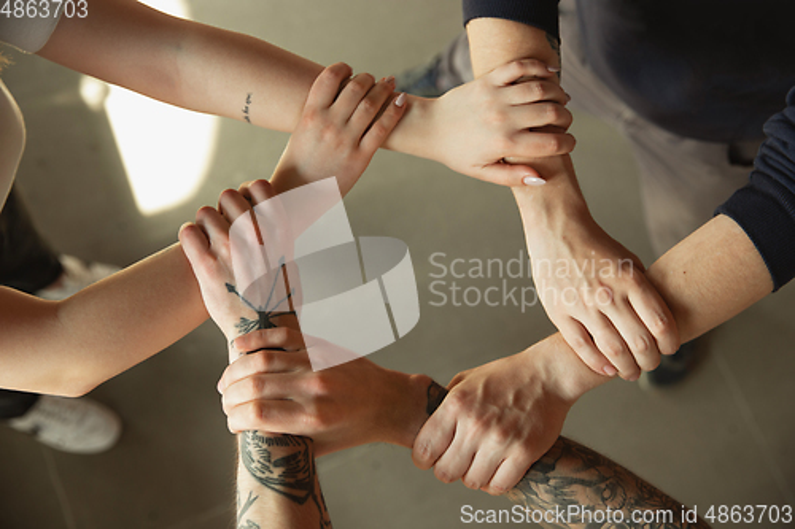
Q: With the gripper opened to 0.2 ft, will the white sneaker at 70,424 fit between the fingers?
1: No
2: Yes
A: 1
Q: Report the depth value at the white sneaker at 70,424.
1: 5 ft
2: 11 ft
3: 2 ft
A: 1
